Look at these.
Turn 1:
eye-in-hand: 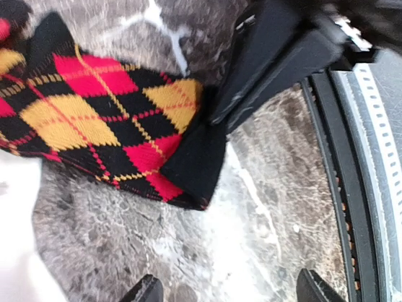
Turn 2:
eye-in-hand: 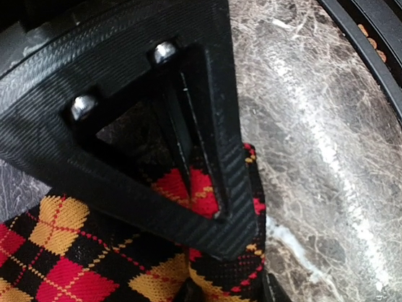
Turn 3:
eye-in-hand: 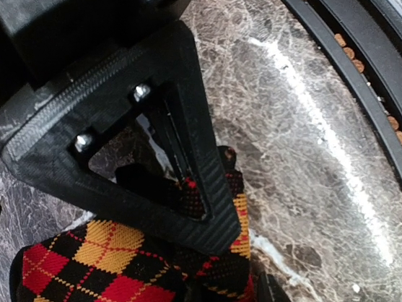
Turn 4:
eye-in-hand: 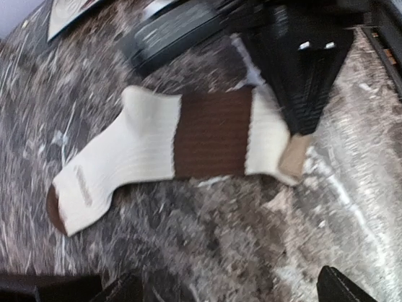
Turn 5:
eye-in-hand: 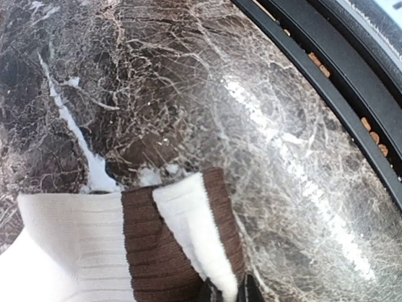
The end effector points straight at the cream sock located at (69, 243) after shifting 8 centimeters to the left and 1 centimeter up.
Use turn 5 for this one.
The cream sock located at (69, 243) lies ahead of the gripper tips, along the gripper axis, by 1 centimeter.
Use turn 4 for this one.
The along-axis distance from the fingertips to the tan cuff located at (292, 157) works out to 9 centimeters.
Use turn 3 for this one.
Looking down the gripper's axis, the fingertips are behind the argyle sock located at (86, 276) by 1 centimeter.
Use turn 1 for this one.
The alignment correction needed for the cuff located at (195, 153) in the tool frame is 2 centimeters to the left and 3 centimeters up.
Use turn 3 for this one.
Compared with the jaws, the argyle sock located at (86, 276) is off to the left.
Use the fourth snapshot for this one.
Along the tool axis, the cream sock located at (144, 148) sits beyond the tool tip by 13 centimeters.
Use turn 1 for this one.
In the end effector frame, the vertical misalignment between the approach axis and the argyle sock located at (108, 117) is 6 centimeters up.
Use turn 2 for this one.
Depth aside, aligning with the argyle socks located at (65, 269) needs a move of 8 centimeters to the left and 0 centimeters down.
